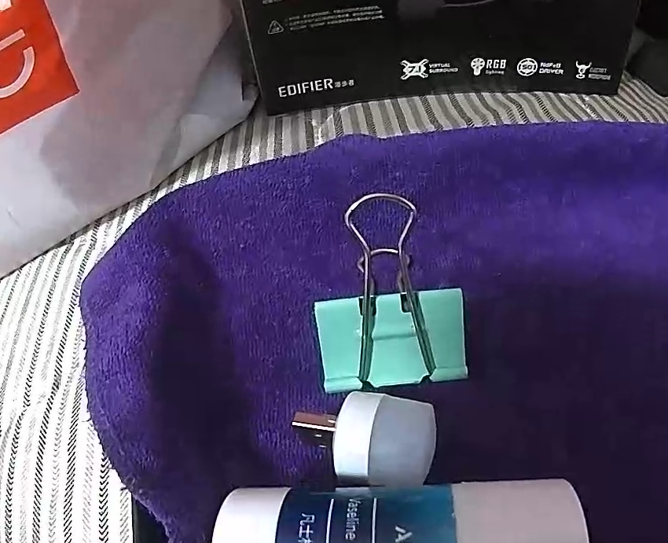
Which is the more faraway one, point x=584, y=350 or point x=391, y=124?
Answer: point x=391, y=124
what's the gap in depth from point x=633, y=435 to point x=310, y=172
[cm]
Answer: 4.9 centimetres
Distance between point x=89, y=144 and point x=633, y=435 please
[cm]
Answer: 22.7 centimetres
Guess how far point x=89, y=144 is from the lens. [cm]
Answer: 18.4 centimetres
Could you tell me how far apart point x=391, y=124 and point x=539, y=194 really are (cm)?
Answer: 9.8 centimetres
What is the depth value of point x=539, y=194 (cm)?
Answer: 16.8 centimetres
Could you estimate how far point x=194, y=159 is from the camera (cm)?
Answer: 24.6 centimetres
